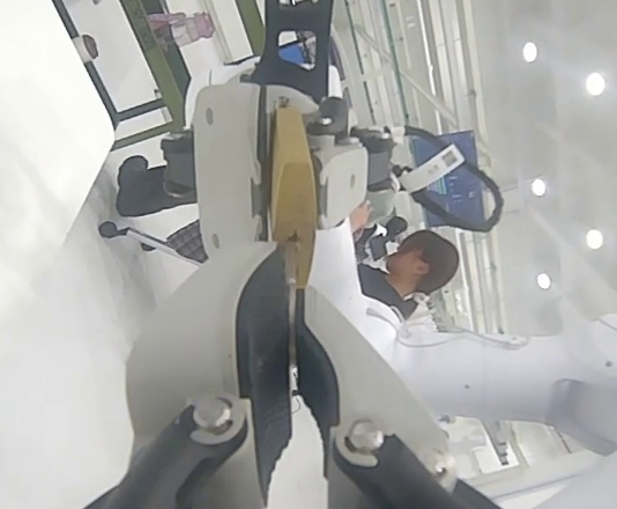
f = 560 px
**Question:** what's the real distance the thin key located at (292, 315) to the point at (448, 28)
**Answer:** 5.55 meters

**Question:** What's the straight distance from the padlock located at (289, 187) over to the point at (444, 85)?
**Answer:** 5.61 meters

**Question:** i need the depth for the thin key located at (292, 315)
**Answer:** 0.13 meters

